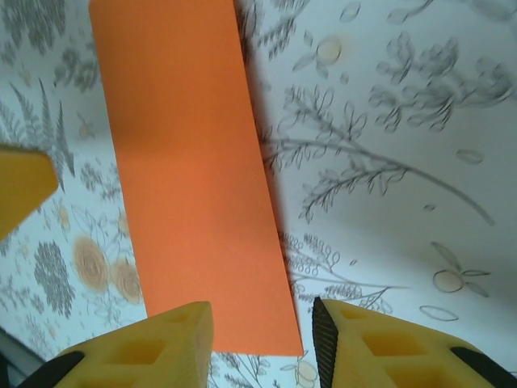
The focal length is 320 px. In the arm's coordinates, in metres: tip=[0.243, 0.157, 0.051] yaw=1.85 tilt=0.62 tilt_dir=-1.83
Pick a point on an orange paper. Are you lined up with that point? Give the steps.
Orange paper: pixel (203, 230)
Where the gripper would land if it went straight down: (317, 267)
Gap right in the image: about -0.056 m
Gap up in the image: about 0.010 m
Image right, in the arm's axes = (cos(yaw), sin(yaw)) = (cos(1.85), sin(1.85)) = (-0.276, 0.961)
Image up, in the arm's axes = (-sin(yaw), cos(yaw)) = (-0.961, -0.276)
Move = gap right * image right + gap up * image up = -0.056 * (-0.276, 0.961) + 0.010 * (-0.961, -0.276) = (0.006, -0.057) m
Target = tip + move = (0.243, 0.157) + (0.006, -0.057) = (0.249, 0.100) m
Length of the move = sqrt(0.006^2 + (-0.057)^2) = 0.057 m
Lined up (within 0.02 m)? 0.057 >= 0.02, so no
